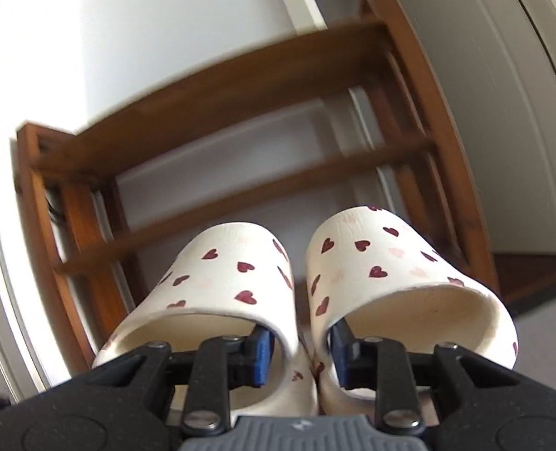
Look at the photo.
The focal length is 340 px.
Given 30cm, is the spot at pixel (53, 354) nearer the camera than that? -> no
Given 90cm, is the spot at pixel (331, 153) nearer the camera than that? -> yes
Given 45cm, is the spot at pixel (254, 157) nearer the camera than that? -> no
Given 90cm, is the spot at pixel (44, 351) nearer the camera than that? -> yes
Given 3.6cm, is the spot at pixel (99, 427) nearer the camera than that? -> no
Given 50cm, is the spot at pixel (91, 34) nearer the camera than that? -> no
